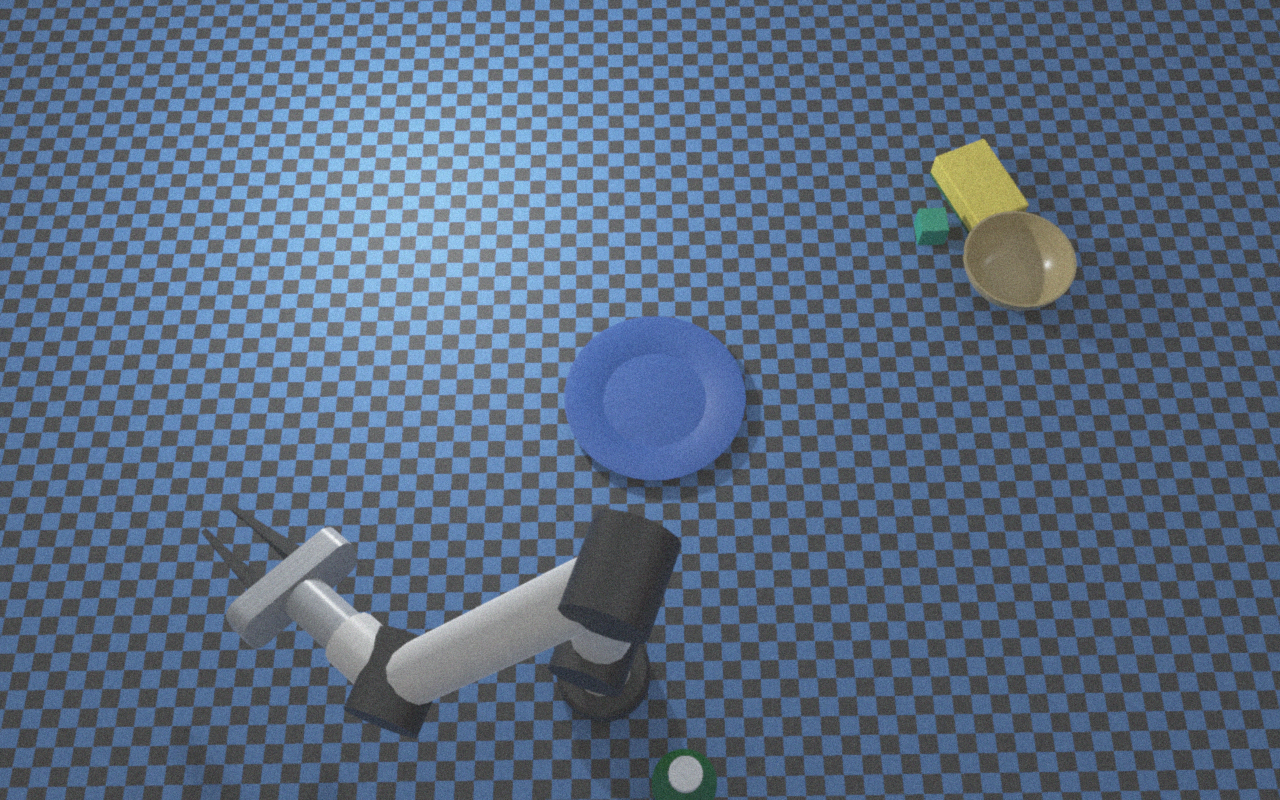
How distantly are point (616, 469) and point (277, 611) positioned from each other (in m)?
0.395

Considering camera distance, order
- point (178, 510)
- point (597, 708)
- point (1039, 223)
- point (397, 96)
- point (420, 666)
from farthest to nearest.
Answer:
point (397, 96) → point (1039, 223) → point (178, 510) → point (597, 708) → point (420, 666)

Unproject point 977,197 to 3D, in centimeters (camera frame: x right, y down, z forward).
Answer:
(40.6, -24.3, 153.3)

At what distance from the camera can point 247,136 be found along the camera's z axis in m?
1.629

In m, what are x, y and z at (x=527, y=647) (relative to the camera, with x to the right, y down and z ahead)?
(-0.091, 0.200, 1.032)

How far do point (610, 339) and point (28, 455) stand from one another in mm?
673

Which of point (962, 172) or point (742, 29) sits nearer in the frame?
point (962, 172)

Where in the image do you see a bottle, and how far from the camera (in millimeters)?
(684, 777), 1122 millimeters

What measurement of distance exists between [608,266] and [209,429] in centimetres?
50.1

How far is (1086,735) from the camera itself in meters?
1.299

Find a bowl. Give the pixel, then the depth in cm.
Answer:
[1019,260], 153.3 cm

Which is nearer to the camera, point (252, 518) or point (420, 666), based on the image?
point (420, 666)

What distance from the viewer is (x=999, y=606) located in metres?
1.357

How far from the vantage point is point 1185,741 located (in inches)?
51.01

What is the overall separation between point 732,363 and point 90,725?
0.787 meters

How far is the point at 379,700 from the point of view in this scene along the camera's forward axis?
1132 mm

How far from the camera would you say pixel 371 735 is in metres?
1.308

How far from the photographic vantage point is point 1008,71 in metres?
1.659

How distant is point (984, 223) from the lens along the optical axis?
59.34 inches
